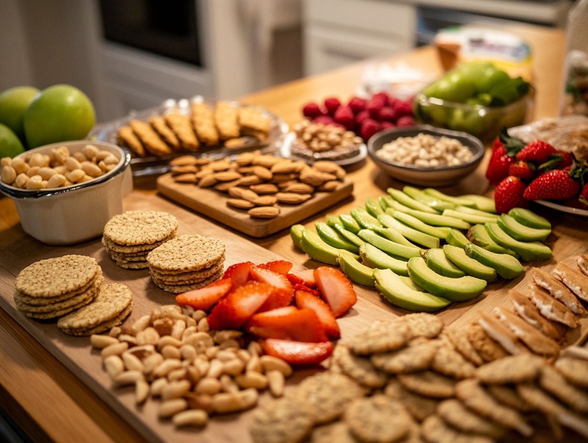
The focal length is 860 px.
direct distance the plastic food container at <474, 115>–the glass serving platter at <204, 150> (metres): 0.387
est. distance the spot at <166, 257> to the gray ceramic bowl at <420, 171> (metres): 0.359
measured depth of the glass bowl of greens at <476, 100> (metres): 1.260
